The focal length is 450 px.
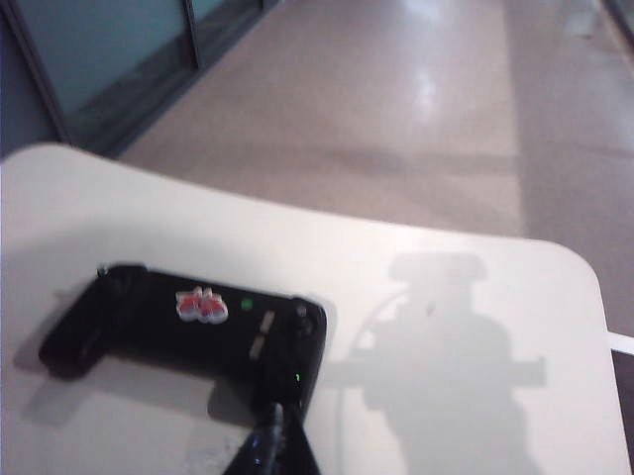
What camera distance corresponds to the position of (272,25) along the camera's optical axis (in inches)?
102.70

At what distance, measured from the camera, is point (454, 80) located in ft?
7.032

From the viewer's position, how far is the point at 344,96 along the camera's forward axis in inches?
80.12

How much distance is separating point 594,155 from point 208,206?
1679 mm

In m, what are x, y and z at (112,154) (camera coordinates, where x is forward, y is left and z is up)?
(1.667, 0.774, 0.300)

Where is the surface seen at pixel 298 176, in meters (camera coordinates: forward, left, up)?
(1.626, 0.087, 0.215)

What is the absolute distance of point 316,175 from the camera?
1.626 m

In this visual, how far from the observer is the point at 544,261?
0.475m

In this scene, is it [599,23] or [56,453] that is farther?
[599,23]

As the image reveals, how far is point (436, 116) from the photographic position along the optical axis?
1.917 meters

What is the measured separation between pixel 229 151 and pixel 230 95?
0.442m

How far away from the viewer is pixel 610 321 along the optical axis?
1.189m

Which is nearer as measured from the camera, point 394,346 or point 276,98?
point 394,346

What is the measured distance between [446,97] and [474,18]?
1.011 metres

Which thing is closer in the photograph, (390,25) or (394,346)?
(394,346)

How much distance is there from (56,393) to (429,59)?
232.2 cm

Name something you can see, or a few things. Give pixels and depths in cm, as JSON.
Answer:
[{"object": "remote control", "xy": [189, 321], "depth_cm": 38.3}]

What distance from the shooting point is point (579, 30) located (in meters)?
2.574
